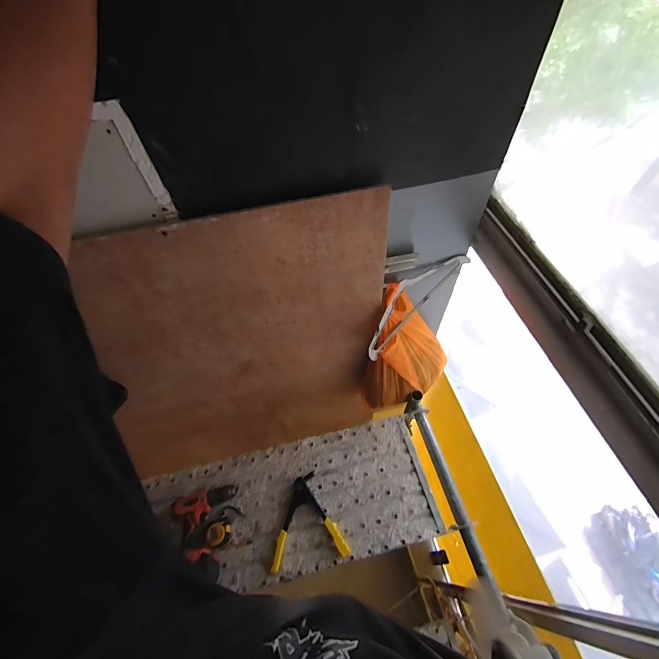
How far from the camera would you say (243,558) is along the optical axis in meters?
0.981

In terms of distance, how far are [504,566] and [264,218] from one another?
4.830 feet

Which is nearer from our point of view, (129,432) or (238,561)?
(238,561)

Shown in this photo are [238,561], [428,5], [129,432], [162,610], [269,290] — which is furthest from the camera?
[129,432]

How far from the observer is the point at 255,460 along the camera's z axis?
3.747 ft

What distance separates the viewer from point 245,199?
0.706m

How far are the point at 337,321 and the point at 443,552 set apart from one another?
5.974ft

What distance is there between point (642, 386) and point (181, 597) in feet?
2.626

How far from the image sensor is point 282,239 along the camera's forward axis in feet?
2.447

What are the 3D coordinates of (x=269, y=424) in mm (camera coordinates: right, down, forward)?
(-258, 407, 1433)

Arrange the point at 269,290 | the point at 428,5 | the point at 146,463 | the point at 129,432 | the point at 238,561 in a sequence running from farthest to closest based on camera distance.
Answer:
the point at 146,463 → the point at 129,432 → the point at 238,561 → the point at 269,290 → the point at 428,5

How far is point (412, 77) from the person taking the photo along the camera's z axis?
1.942ft

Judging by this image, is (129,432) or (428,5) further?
(129,432)

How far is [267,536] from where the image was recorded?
1006 millimetres

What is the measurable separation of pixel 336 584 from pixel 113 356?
2341 millimetres

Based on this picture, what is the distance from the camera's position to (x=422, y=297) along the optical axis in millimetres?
1037

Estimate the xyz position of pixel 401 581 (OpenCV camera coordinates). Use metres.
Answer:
(0.475, 1.655, 2.194)

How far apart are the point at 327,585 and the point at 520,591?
1.611 m

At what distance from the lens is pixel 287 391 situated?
131.6 cm

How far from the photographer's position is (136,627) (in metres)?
0.236

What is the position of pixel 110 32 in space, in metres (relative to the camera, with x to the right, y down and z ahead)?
(-0.288, -0.391, 0.441)

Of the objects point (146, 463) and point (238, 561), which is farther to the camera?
point (146, 463)

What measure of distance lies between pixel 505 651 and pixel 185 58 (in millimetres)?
1218
